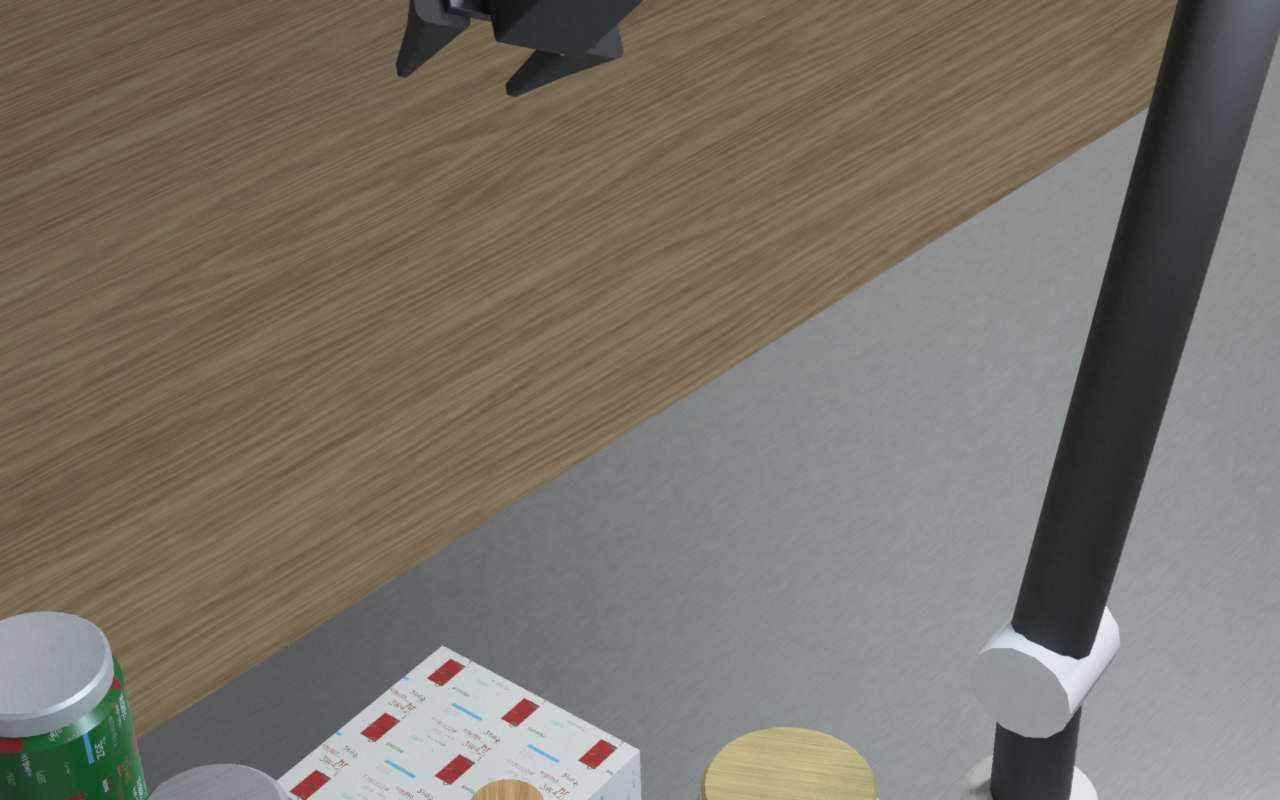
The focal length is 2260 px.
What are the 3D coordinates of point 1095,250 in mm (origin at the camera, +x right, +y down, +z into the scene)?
(332, -109, 1646)

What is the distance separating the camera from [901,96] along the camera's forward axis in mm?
3622

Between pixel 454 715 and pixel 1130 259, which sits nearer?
pixel 1130 259

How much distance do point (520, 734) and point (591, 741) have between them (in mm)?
38

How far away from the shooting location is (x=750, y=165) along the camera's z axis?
345.2 cm

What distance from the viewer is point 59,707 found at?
3.481 ft

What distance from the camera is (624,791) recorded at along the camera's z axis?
1.174 m

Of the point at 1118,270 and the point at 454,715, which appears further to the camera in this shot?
the point at 454,715

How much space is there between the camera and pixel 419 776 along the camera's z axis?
3.801ft

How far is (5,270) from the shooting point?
325.0 centimetres

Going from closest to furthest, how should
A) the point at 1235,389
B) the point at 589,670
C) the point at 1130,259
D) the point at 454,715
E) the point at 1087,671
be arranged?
the point at 1130,259
the point at 1087,671
the point at 454,715
the point at 589,670
the point at 1235,389

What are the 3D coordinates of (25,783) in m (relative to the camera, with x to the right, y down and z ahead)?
(-0.293, 0.183, 1.075)

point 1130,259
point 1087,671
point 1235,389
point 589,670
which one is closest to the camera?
point 1130,259

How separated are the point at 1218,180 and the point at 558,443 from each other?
2016mm

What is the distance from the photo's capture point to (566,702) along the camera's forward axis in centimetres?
127.1

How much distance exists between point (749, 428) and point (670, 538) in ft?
0.407

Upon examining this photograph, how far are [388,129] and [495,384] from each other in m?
0.732

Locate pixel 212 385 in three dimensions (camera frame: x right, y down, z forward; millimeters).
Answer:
(-569, -19, 3006)

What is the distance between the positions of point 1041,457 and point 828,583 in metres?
0.188

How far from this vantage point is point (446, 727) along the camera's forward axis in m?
1.187

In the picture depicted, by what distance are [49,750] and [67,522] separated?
1760 millimetres

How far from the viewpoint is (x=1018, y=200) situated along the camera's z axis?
1.705 meters
